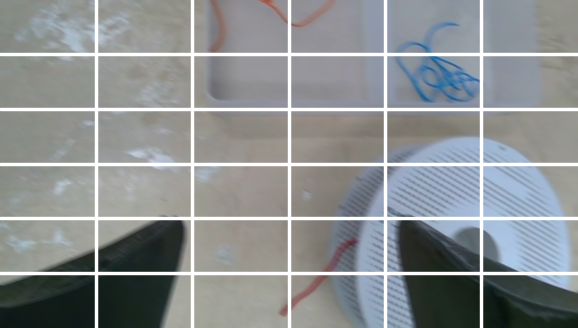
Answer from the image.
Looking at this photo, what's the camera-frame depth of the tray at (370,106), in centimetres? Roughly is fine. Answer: 31
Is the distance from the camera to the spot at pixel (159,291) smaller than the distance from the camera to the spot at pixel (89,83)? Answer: Yep
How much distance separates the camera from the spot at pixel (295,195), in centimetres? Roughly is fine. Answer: 33
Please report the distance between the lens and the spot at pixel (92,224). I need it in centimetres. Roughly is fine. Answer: 29
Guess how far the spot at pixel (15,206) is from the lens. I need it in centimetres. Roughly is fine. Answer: 28
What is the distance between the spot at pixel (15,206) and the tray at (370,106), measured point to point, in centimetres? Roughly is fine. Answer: 28
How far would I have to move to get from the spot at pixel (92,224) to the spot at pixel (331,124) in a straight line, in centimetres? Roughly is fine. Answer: 21
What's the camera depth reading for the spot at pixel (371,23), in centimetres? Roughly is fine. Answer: 35
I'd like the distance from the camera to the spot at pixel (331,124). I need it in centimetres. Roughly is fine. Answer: 34
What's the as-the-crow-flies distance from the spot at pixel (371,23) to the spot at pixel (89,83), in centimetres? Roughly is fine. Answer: 25
